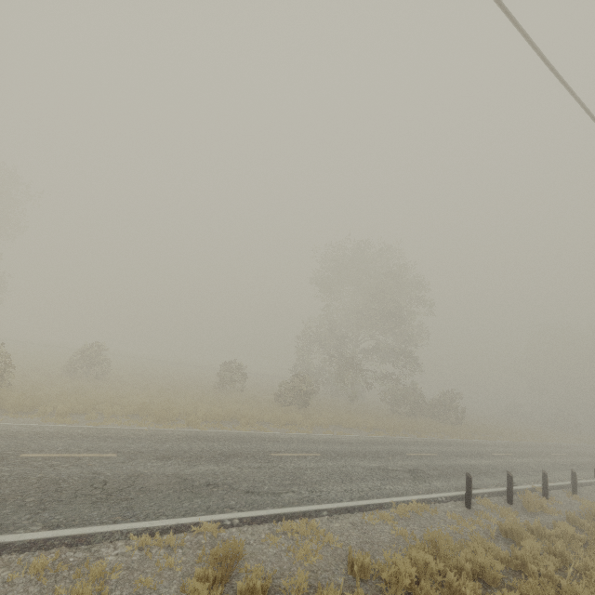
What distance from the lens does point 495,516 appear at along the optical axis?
9609 millimetres

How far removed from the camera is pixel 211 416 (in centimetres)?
1583

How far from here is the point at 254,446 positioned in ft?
39.1

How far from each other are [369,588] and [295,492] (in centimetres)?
336

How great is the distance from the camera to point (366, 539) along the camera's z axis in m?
7.07

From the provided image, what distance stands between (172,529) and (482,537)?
25.8 feet

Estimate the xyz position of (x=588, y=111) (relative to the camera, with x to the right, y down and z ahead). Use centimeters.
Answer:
(718, -459, 732)

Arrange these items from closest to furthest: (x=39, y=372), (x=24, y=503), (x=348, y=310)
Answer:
(x=24, y=503) < (x=39, y=372) < (x=348, y=310)

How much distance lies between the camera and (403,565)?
5.32 m

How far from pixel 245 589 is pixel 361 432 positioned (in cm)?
1618

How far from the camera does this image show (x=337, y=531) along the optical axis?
7.23m

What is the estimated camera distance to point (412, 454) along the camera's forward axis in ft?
48.5

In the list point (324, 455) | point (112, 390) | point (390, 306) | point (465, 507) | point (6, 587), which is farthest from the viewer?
point (390, 306)

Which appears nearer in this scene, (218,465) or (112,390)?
(218,465)

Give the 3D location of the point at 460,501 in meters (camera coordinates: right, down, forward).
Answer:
(5.64, 7.05, 10.28)

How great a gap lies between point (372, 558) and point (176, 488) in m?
4.89

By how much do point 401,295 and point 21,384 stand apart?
30.7 m

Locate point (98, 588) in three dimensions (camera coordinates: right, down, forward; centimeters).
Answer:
(-301, 440, 449)

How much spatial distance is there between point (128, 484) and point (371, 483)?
741 cm

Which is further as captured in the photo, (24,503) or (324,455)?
(324,455)

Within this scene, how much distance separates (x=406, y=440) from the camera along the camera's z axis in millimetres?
18406

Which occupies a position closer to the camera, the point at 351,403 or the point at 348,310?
the point at 351,403
